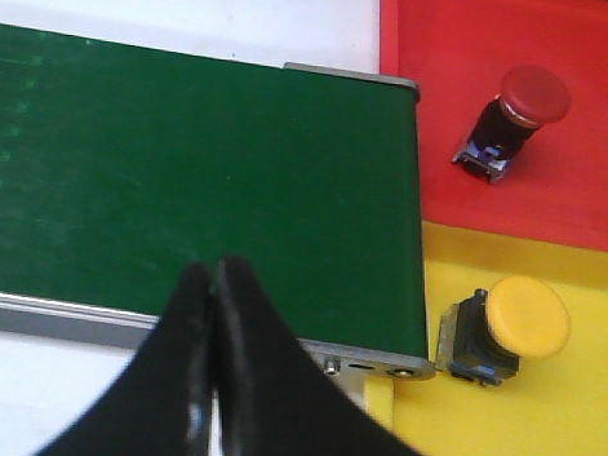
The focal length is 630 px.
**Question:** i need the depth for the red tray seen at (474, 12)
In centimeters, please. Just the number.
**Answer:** 48.9

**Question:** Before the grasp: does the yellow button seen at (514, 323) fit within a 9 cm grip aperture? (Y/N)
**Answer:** Y

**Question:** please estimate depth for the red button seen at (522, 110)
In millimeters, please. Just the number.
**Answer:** 355

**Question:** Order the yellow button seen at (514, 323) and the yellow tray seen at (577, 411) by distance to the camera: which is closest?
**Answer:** yellow button

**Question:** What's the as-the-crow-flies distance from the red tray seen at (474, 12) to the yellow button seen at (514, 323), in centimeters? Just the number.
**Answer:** 27.7

